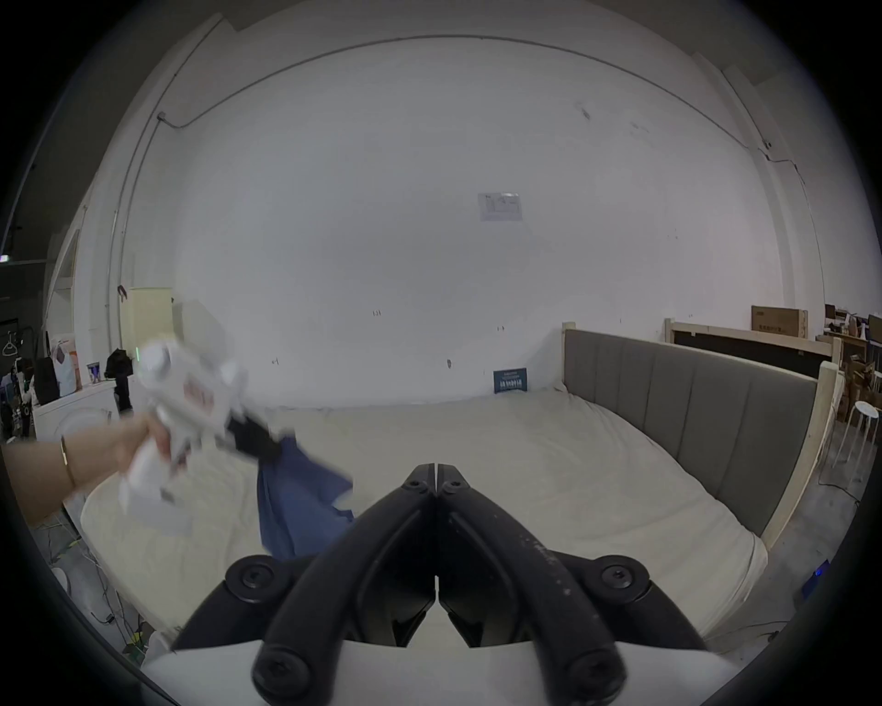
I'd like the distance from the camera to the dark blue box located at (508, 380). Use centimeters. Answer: 131.3
